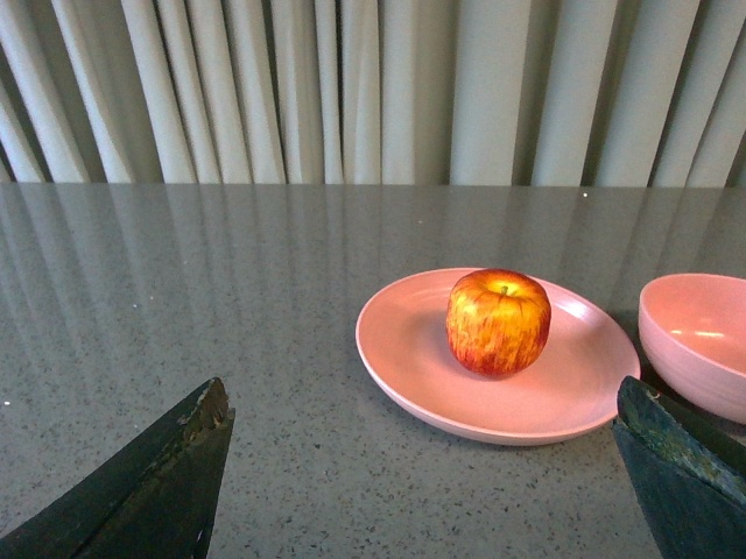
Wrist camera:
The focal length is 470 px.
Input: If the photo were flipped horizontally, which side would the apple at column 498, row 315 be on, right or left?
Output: Left
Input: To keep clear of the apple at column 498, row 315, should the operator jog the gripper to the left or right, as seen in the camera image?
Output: Left
